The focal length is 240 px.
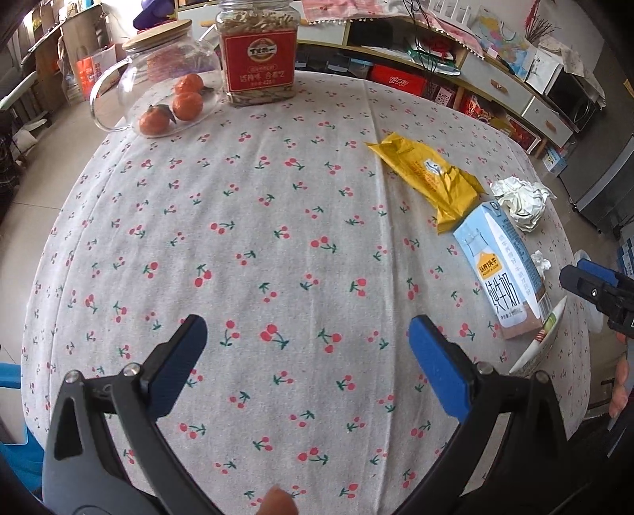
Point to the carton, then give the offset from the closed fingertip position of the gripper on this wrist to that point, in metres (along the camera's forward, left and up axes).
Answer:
[502, 272], offset (0.024, -0.163, 0.015)

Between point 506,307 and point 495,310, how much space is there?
14mm

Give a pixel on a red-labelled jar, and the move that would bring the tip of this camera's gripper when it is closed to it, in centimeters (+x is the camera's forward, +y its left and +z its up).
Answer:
(256,51), offset (6.6, 5.4, 25.0)

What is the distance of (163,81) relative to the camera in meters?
0.190

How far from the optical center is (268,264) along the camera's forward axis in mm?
171

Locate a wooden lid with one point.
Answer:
(157, 36)

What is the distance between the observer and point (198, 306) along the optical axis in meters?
0.152

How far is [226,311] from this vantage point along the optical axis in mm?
153

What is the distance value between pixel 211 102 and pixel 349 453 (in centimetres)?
38.9

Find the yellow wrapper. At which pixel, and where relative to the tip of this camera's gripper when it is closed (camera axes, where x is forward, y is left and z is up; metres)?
[431, 174], offset (0.086, -0.126, 0.110)

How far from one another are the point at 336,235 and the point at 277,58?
0.706ft

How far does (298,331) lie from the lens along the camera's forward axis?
152 mm

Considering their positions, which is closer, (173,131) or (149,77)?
(149,77)

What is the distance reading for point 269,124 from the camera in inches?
9.53

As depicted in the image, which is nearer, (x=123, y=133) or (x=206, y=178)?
(x=206, y=178)

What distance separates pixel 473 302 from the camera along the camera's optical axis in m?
0.175

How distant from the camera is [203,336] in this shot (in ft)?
0.334

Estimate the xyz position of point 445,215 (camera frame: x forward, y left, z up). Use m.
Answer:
(0.197, -0.127, 0.031)

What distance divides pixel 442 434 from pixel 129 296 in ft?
0.854

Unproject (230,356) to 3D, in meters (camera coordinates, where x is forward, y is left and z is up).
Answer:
(0.140, 0.049, -0.069)

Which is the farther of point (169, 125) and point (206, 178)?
point (169, 125)
